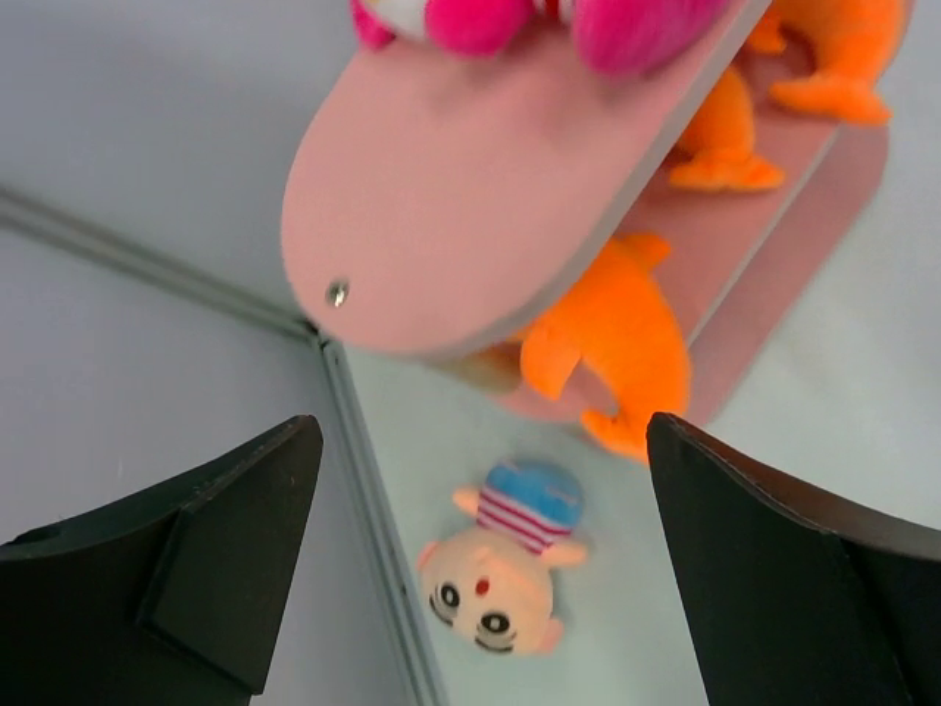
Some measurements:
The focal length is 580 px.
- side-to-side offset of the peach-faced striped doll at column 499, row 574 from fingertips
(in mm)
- right by 16mm
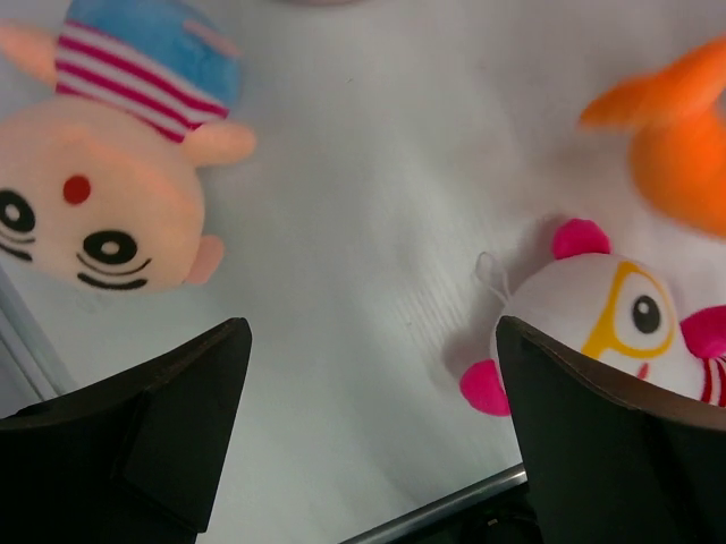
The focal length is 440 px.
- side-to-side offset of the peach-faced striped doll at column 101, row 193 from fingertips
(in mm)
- left by 127mm
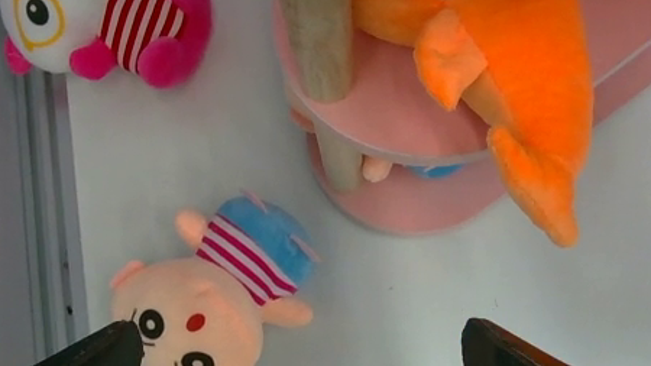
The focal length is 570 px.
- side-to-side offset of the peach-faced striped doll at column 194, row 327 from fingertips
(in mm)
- left by 73mm
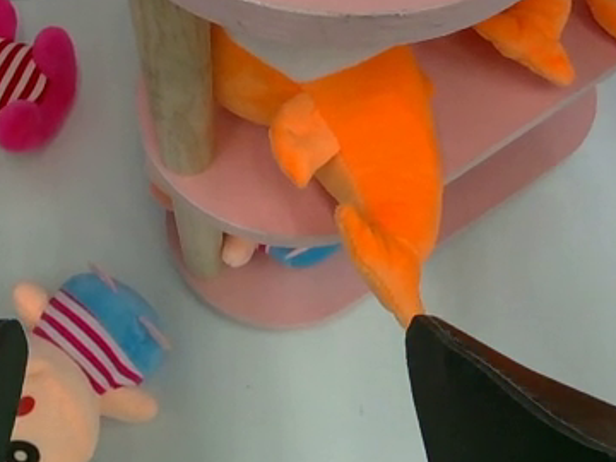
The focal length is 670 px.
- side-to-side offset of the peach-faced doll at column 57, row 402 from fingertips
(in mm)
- left by 97mm
